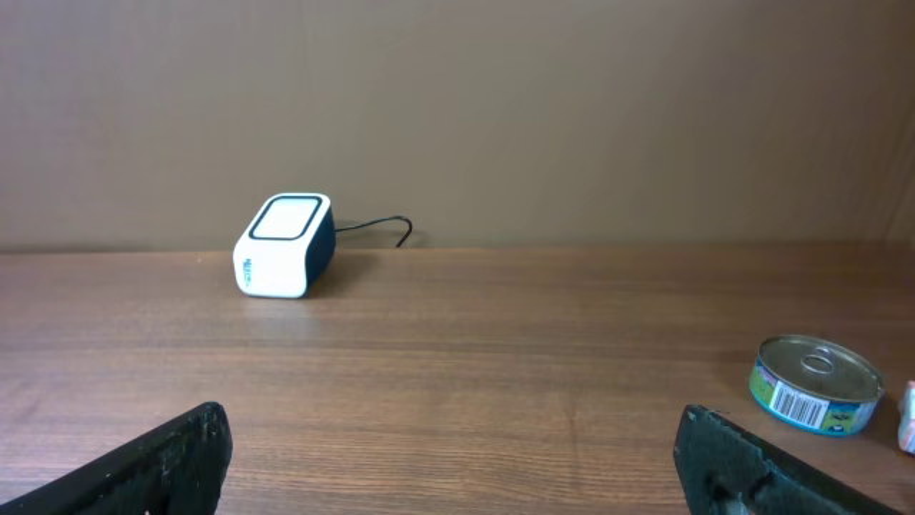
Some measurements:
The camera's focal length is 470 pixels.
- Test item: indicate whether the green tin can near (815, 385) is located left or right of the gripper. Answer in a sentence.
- With respect to the fingers, the green tin can near (815, 385) is located on the right.
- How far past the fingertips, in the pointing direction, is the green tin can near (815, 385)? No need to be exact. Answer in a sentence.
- Projected onto the approach axis, the distance from the fingertips to the green tin can near (815, 385) comes to 19 centimetres.
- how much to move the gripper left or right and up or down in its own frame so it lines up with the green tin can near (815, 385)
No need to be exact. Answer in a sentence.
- To line the gripper up with the green tin can near (815, 385) in its own frame, it should move 26 centimetres to the right and 15 centimetres down.
